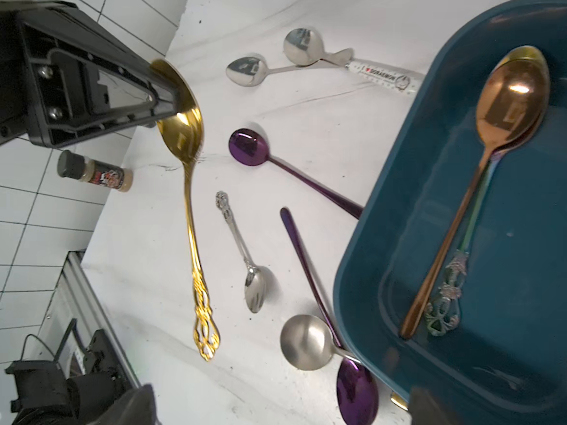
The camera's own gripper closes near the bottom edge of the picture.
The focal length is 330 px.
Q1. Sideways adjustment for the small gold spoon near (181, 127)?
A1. 2.3 inches to the left

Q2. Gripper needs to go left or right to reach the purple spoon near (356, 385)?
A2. right

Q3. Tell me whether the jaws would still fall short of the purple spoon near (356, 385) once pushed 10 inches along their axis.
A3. no

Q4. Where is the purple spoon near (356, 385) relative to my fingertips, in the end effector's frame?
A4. 2.5 inches to the right / 5.9 inches down / 5.0 inches forward

